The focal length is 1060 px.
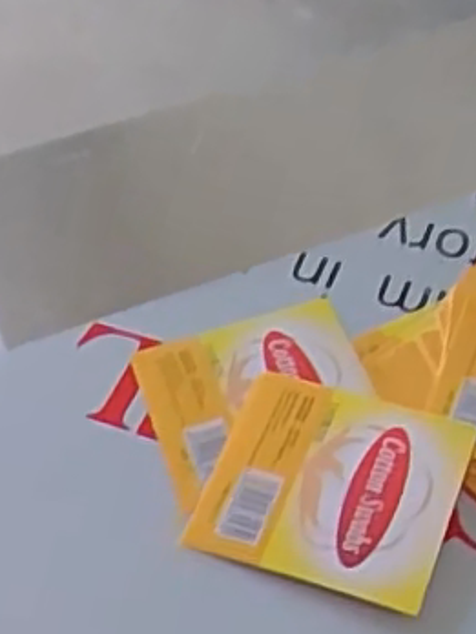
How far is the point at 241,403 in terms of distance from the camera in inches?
8.15

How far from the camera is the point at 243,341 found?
217 millimetres

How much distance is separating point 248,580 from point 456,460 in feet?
0.144

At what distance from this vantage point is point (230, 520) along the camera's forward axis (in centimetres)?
18.9

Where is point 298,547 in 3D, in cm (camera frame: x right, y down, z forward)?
(1.1, 4.0, 18.4)

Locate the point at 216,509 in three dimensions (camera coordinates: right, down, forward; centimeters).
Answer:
(-0.4, 3.5, 19.2)

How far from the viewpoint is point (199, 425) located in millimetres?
204

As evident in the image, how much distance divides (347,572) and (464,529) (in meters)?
0.024

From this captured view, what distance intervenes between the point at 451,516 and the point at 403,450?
15 millimetres

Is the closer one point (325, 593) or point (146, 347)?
point (325, 593)

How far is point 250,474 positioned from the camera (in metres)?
0.195

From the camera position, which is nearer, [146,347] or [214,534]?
[214,534]

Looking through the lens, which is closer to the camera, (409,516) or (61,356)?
(409,516)

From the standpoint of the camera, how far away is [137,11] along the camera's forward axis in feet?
3.552

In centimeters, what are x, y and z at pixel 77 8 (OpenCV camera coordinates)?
(-16.1, -31.1, 109.3)

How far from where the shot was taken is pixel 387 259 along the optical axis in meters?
0.231

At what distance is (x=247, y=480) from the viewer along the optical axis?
0.194 m

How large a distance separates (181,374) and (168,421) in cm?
1.1

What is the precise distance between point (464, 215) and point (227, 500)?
0.297ft

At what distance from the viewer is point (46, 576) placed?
188 mm

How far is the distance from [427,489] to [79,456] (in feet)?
0.216
